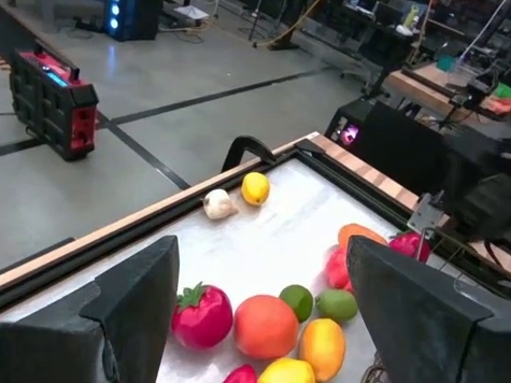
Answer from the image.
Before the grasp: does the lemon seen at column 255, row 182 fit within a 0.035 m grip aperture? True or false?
False
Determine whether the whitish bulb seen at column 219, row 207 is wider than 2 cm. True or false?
True
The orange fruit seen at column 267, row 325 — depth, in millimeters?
About 391 mm
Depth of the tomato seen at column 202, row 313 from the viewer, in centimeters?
About 37.8 cm
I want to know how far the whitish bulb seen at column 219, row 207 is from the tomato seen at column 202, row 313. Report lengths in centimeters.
About 21.8 cm
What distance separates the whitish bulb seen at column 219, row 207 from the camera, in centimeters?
About 56.7 cm
